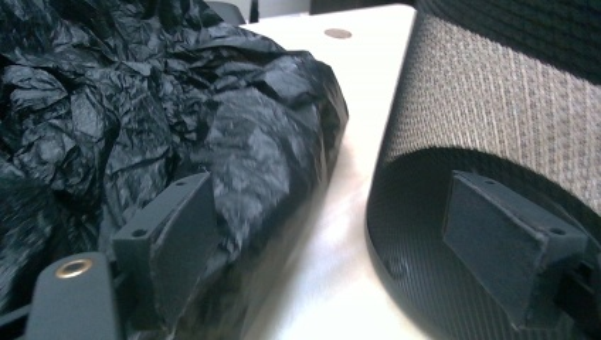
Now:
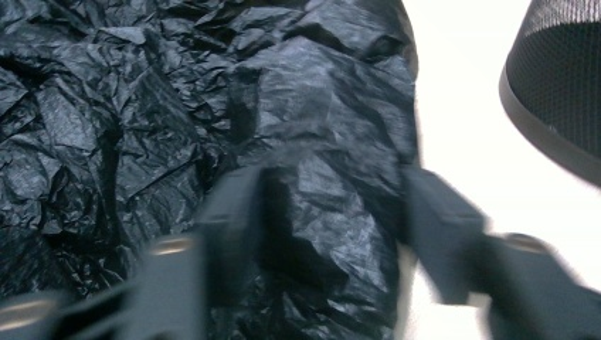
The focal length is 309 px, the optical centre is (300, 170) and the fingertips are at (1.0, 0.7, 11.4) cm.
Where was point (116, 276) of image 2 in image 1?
[91, 231]
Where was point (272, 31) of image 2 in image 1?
[240, 80]
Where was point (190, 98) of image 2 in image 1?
[173, 116]
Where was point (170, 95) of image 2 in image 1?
[159, 112]
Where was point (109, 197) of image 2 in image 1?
[102, 171]
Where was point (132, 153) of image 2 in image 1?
[122, 144]
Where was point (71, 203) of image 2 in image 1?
[75, 171]
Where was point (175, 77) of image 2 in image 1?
[165, 100]
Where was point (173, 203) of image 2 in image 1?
[143, 181]
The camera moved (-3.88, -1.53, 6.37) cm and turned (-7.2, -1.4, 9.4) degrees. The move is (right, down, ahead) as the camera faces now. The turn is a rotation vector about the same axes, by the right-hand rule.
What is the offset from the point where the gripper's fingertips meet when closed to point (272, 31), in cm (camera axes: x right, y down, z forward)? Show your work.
Same point in image 1: (240, 80)
Lens distortion: small
Without the rotation = (240, 80) rotated by (7.2, 1.4, -9.4) degrees = (228, 48)
Disparity in x = 228 - 272 = -44 px
Pixels from centre = 228 - 300 = -72 px
Depth = (focal length * move right - pixels from centre * move ahead) / disparity = (309 * (-3.88) - (-72) * 6.37) / (-44) = (-1198.92 - (-458.64)) / (-44) = -740.28 / (-44) = 16.8 cm
Right of the camera = (x - centre x) * depth / focal length = (272 - 300) * 16.8 / 309 = -1.5 cm
Down from the camera = (y - centre y) * depth / focal length = (31 - 170) * 16.8 / 309 = -7.6 cm
Offset = (right, down, depth) - fingertips = (-1.5, -7.6, 16.8) - (1.0, 0.7, 11.4) = (-2.5, -8.3, 5.4) cm
Would the fingertips close on that exact spot? no
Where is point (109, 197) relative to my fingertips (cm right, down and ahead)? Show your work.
Same point in image 1: (102, 171)
Lens distortion: small
Without the rotation = (102, 171) rotated by (7.2, 1.4, -9.4) degrees = (112, 164)
Disparity in y = 164 - 197 = -33 px
Pixels from centre = 164 - 170 = -6 px
Depth = (focal length * move down - pixels from centre * move ahead) / disparity = (309 * (-1.53) - (-6) * 6.37) / (-33) = (-472.77 - (-38.22)) / (-33) = -434.55 / (-33) = 13.2 cm
Right of the camera = (x - centre x) * depth / focal length = (109 - 300) * 13.2 / 309 = -8.2 cm
Down from the camera = (y - centre y) * depth / focal length = (197 - 170) * 13.2 / 309 = 1.2 cm
Offset = (right, down, depth) - fingertips = (-8.2, 1.2, 13.2) - (1.0, 0.7, 11.4) = (-9.2, 0.5, 1.8) cm
Would the fingertips close on that exact spot? no
